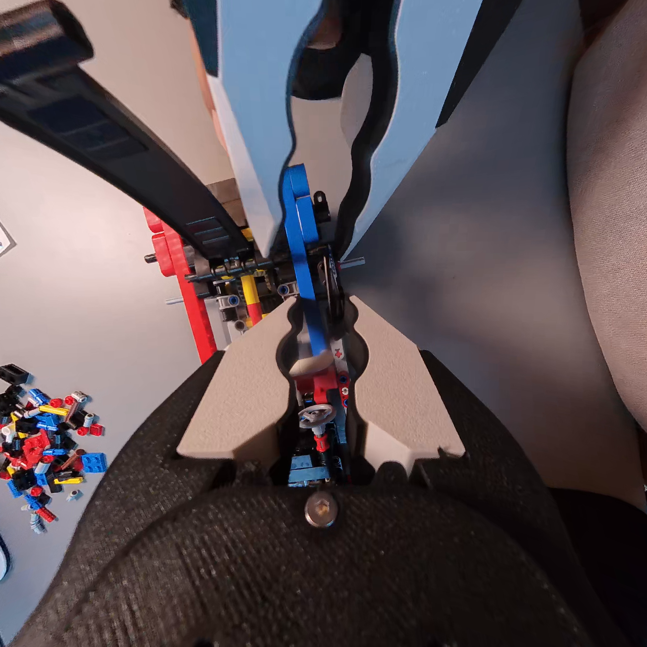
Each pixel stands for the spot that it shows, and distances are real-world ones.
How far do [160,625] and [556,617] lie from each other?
56mm

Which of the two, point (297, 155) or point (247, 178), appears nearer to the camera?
point (247, 178)

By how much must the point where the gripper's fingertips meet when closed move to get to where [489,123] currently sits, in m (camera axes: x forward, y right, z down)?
(0.013, 0.101, -0.107)

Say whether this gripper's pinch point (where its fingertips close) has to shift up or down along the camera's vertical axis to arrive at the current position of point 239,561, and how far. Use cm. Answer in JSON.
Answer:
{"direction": "down", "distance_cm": 5.3}

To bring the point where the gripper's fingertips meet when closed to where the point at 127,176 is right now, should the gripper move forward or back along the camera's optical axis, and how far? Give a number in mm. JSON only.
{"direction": "back", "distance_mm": 75}

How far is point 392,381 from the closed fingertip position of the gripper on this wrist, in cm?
8.0

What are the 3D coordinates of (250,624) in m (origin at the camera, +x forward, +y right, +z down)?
(0.038, -0.010, 0.042)

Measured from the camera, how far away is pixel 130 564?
4.3 centimetres

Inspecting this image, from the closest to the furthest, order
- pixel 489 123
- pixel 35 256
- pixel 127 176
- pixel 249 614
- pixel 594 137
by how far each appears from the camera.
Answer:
pixel 249 614
pixel 127 176
pixel 594 137
pixel 489 123
pixel 35 256

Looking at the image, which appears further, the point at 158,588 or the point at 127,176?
the point at 127,176

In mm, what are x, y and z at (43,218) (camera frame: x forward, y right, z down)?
(200, -206, -77)

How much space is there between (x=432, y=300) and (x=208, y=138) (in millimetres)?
186

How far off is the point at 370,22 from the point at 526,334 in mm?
185

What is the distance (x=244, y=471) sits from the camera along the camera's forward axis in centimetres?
5.9

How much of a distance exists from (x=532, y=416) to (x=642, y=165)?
15.2 centimetres

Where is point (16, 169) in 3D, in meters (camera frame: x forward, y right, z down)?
(0.196, -0.222, -0.111)

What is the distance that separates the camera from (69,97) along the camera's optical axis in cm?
5.3

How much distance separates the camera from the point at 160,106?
0.595 ft

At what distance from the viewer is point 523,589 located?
0.136ft

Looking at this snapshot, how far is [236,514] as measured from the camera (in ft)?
0.162

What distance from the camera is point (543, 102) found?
161 mm

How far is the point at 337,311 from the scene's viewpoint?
0.459 ft

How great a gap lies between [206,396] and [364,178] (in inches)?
3.80

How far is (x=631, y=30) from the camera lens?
0.414 feet

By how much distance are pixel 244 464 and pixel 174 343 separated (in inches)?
6.90

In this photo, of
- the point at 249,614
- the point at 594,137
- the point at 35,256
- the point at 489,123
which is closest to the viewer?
the point at 249,614

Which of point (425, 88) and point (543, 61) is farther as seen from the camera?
point (543, 61)
